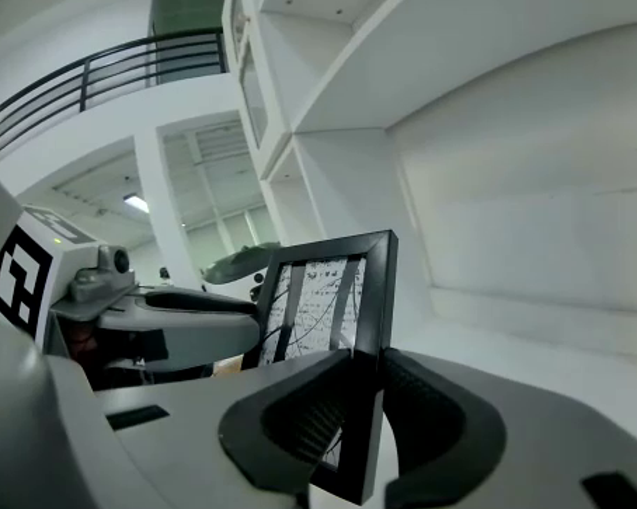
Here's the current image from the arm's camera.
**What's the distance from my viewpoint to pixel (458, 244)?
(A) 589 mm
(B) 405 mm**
(B)

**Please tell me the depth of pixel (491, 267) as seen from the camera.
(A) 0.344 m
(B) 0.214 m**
(A)

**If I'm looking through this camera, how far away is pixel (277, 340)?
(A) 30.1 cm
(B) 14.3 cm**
(B)

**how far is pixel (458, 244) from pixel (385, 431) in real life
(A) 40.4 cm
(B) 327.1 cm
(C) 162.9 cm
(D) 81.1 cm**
(A)

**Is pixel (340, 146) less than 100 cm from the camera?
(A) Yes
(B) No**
(A)

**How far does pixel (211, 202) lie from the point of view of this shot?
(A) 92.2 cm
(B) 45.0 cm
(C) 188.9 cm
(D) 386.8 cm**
(D)

